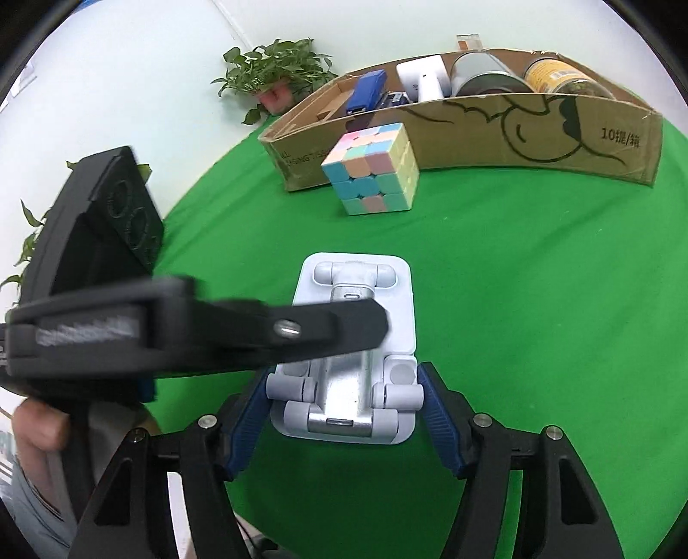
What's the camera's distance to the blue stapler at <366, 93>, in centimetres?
20.7 centimetres

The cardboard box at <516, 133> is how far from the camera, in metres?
0.151 metres

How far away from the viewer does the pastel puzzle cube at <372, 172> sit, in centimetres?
18.2 centimetres

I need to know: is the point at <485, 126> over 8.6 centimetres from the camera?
Yes

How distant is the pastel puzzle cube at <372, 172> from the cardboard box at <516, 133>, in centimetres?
13.0 centimetres

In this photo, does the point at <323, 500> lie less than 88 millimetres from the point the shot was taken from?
No

